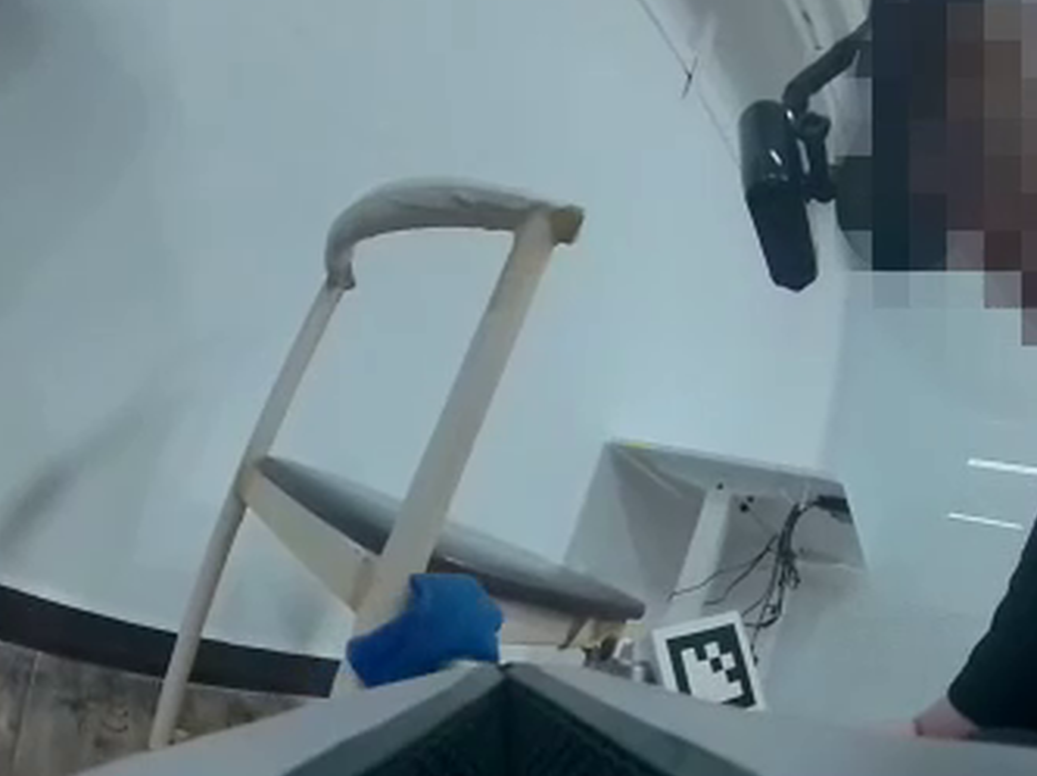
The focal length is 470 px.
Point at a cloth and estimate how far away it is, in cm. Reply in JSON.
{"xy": [425, 637], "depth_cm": 25.3}
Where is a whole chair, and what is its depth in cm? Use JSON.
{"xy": [471, 422], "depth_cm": 29.4}
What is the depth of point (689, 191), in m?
1.469
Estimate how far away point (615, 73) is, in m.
1.163
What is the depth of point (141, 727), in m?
0.508
